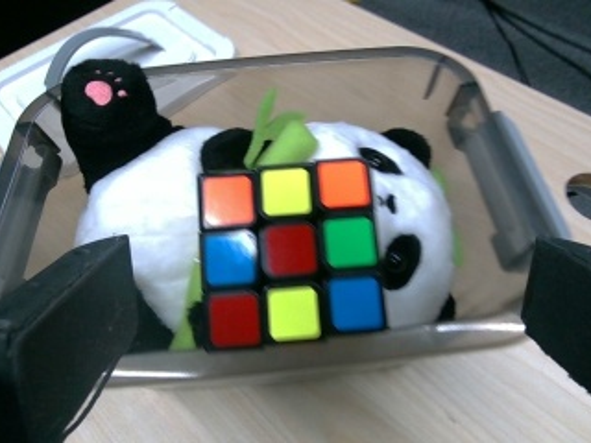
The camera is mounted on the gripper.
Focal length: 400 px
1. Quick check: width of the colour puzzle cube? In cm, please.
6.0 centimeters
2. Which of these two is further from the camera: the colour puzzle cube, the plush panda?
the plush panda
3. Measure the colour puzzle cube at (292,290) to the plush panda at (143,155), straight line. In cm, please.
11.5 centimeters
